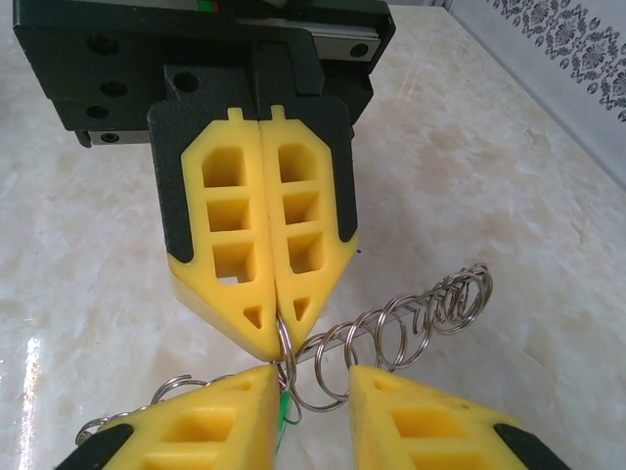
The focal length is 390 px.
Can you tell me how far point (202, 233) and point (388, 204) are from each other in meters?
0.312

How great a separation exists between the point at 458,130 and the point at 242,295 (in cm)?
45.9

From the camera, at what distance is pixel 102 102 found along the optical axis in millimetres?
108

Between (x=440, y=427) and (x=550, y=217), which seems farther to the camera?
(x=550, y=217)

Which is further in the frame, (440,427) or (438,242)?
(438,242)

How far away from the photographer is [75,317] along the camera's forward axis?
27.0 centimetres

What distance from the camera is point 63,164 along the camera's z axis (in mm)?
348

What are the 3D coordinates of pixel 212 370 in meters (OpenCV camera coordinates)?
(-0.070, 0.091, 0.266)

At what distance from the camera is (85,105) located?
0.107m

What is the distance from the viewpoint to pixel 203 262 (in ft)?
0.309

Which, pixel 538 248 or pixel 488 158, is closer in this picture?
pixel 538 248

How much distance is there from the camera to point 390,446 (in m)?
0.058

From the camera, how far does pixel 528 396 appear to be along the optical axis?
29.3 centimetres

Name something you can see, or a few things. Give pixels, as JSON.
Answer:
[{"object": "green tag", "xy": [286, 406]}]

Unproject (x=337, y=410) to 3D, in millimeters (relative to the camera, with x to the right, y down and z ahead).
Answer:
(17, 118, 264)

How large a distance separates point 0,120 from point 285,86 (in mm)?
399

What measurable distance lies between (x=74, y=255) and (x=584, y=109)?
64.6cm

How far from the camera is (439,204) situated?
15.75 inches
